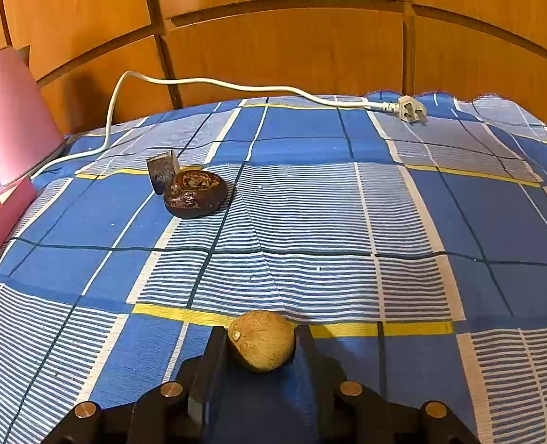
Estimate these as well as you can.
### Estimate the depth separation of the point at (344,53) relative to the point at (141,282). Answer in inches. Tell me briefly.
Around 8.8 in deeper.

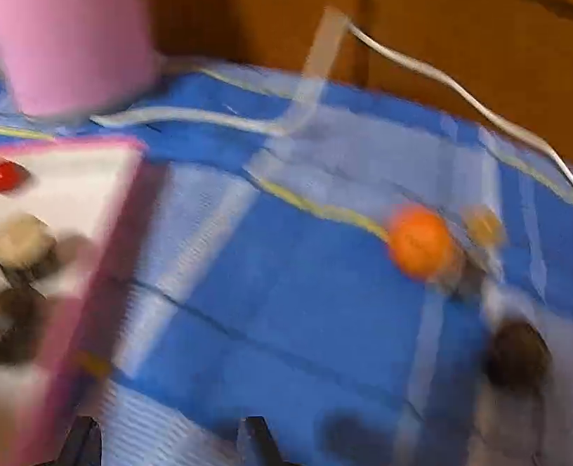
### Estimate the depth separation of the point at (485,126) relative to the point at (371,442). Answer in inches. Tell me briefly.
Around 9.0 in deeper.

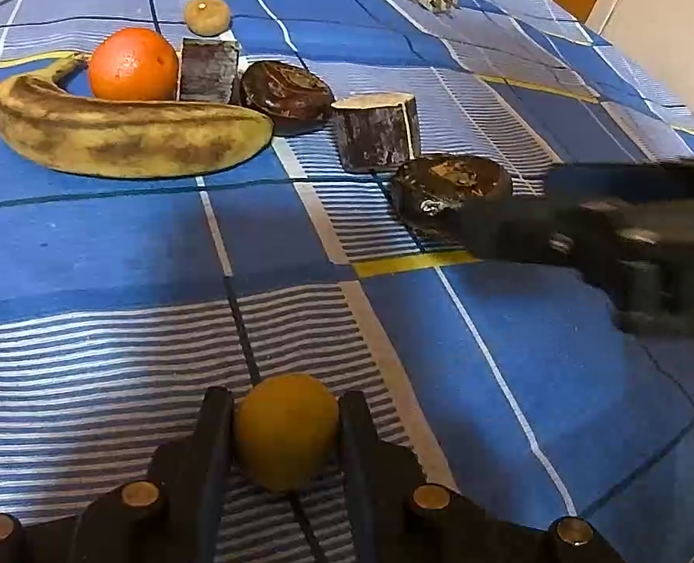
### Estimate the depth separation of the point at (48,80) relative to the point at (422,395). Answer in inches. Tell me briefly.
Around 0.9 in deeper.

